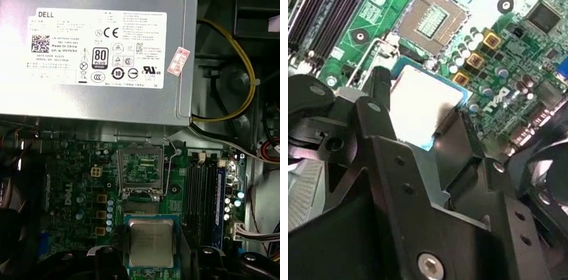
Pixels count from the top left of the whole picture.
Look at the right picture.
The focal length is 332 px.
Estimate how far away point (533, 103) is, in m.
0.276
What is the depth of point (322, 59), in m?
0.245
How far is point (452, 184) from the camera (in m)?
0.132
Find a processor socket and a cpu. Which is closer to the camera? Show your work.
Processor socket: pixel (433, 17), depth ≈ 23.4 cm
Cpu: pixel (424, 100), depth ≈ 15.1 cm
Comparison: 15.1 < 23.4
Closer: cpu
